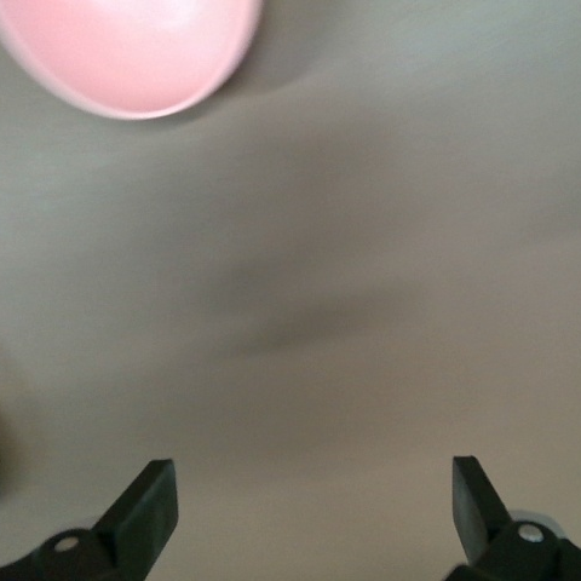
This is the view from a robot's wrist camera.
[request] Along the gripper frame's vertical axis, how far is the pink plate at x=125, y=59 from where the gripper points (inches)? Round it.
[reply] Up by 7 in.
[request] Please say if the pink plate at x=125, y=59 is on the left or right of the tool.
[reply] Left.
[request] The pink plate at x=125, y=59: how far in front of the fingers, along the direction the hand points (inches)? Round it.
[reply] 5 in.
